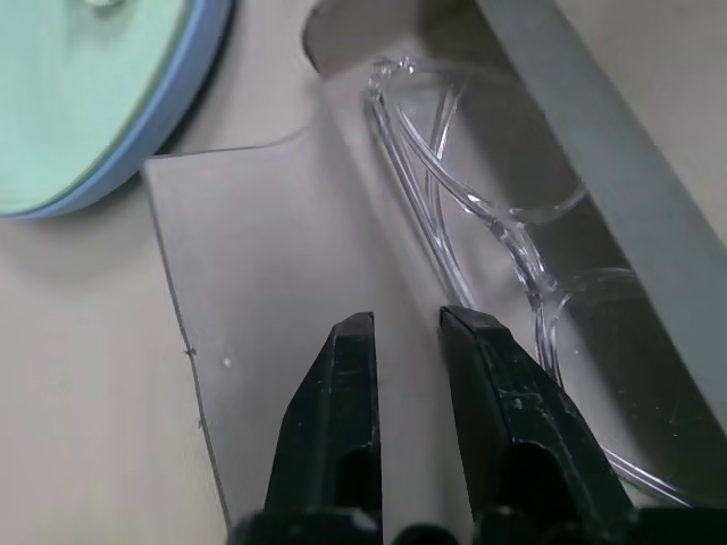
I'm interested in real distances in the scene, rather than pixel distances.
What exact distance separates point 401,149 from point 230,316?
0.209 feet

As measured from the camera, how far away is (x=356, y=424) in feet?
0.217

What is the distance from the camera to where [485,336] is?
81 millimetres

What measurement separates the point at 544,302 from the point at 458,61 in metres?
0.068

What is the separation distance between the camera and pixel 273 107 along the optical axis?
0.164 m

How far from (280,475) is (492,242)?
0.076 meters

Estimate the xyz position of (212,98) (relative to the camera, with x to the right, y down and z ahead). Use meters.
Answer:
(-0.061, -0.071, 0.179)

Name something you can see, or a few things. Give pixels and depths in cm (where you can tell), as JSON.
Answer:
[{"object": "clear-framed eyeglasses", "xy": [524, 256]}, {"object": "light blue plate", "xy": [172, 124], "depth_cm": 16.9}]

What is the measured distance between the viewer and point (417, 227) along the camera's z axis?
0.119m

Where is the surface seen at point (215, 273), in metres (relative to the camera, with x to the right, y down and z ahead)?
(-0.040, 0.000, 0.120)

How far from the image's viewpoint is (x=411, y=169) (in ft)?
0.394

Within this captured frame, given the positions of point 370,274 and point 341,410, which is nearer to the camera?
point 341,410

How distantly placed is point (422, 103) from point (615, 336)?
76 mm

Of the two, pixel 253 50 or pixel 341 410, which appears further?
pixel 253 50

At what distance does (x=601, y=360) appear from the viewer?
9.8 cm

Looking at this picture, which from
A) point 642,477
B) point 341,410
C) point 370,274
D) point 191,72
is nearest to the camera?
point 341,410

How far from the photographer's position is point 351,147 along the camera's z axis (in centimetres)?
12.9

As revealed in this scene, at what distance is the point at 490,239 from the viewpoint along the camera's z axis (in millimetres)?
113
